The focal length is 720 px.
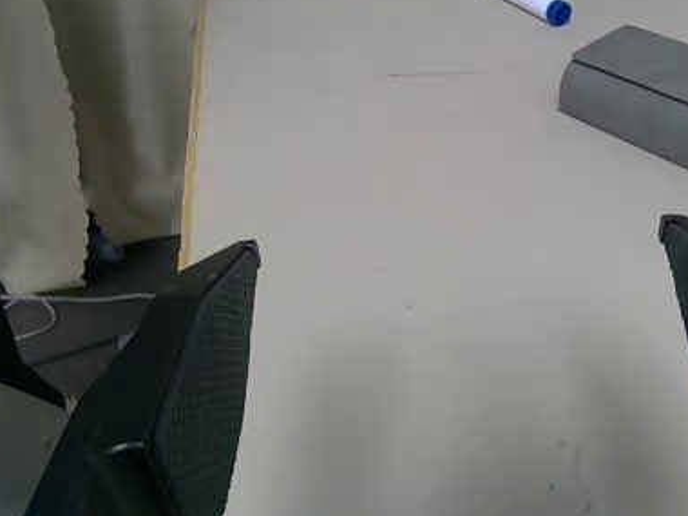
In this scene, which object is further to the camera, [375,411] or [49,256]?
[49,256]

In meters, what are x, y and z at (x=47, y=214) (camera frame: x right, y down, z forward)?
(-0.523, -0.079, 1.314)

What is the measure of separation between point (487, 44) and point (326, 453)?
268 mm

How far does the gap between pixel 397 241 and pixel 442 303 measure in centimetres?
3.7

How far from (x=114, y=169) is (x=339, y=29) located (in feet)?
3.48

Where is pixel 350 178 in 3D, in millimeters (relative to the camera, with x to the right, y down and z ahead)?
(3, -34, 308)

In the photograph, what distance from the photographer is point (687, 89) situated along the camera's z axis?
28.6 cm

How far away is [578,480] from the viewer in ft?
0.63

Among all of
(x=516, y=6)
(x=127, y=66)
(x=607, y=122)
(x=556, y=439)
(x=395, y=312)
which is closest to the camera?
(x=556, y=439)

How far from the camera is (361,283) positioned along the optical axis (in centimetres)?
25.9

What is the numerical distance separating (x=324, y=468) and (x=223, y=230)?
0.383ft

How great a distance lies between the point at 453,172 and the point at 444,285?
0.223ft

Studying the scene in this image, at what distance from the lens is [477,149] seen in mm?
314

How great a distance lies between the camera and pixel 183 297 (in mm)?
108

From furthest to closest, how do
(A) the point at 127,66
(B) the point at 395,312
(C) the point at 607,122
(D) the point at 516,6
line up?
(A) the point at 127,66 > (D) the point at 516,6 > (C) the point at 607,122 > (B) the point at 395,312

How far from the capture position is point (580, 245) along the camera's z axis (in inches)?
10.29

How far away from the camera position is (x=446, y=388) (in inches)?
8.69

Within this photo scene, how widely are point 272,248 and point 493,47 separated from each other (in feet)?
0.63

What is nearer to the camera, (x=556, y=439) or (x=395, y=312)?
(x=556, y=439)

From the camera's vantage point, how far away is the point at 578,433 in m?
0.20

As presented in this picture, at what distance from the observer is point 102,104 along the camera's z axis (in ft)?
4.28

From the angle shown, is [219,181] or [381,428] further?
[219,181]

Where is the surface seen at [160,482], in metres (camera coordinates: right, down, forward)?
(-0.021, 0.027, 0.088)
